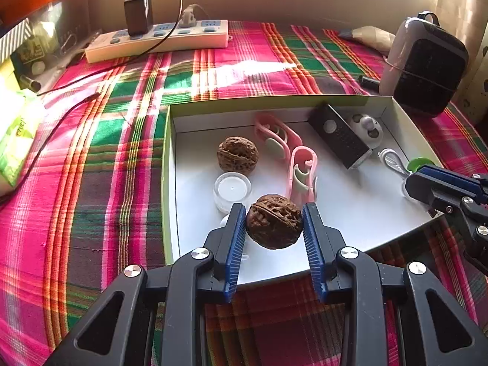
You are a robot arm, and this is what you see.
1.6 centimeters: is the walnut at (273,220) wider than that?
yes
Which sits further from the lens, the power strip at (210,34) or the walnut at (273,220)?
the power strip
